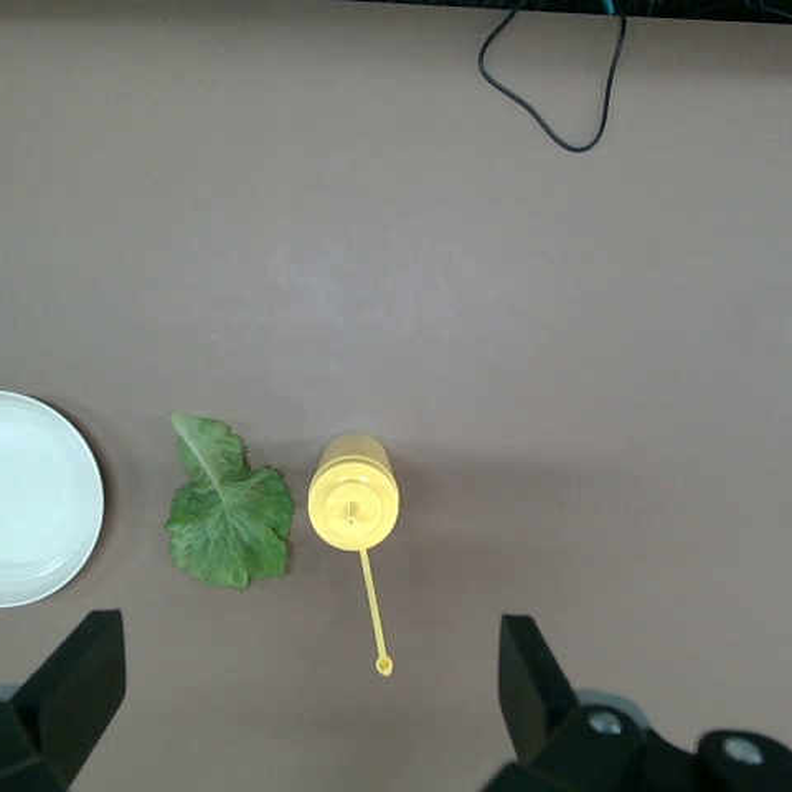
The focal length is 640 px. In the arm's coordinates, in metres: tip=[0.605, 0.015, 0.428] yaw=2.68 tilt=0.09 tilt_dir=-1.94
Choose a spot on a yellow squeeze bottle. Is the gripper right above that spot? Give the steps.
Yellow squeeze bottle: at (353, 495)
Going straight down, the gripper lands at: (344, 480)
Error right in the image ≈ 0.006 m
Error up in the image ≈ -0.009 m
Image right, in the arm's axes = (cos(yaw), sin(yaw)) = (cos(2.68), sin(2.68)) = (-0.895, 0.445)
Image up, in the arm's axes = (-sin(yaw), cos(yaw)) = (-0.445, -0.895)
Move = error right * image right + error up * image up = 0.006 * (-0.895, 0.445) + (-0.009) * (-0.445, -0.895) = (-0.001, 0.011) m
New position = tip + move = (0.605, 0.015) + (-0.001, 0.011) = (0.604, 0.026) m
Distance to move = sqrt((-0.001)^2 + 0.011^2) = 0.011 m
Lined up (within 0.02 m)? 0.011 < 0.02, so yes
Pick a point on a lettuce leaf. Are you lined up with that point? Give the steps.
Lettuce leaf: at (230, 520)
Going straight down, the gripper lands at: (344, 480)
Error right in the image ≈ -0.108 m
Error up in the image ≈ -0.058 m
Image right, in the arm's axes = (cos(yaw), sin(yaw)) = (cos(2.68), sin(2.68)) = (-0.895, 0.445)
Image up, in the arm's axes = (-sin(yaw), cos(yaw)) = (-0.445, -0.895)
Move = error right * image right + error up * image up = -0.108 * (-0.895, 0.445) + (-0.058) * (-0.445, -0.895) = (0.122, 0.004) m
New position = tip + move = (0.605, 0.015) + (0.122, 0.004) = (0.727, 0.019) m
Distance to move = sqrt(0.122^2 + 0.004^2) = 0.122 m
Lined up (within 0.02 m)? 0.122 >= 0.02, so no
